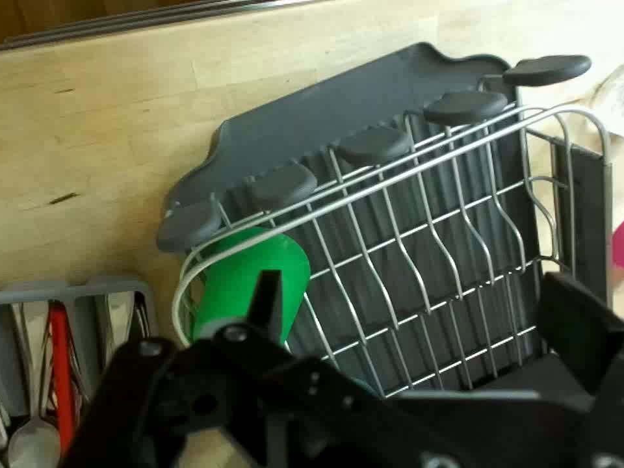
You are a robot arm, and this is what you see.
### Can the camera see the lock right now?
no

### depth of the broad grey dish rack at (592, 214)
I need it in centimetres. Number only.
38

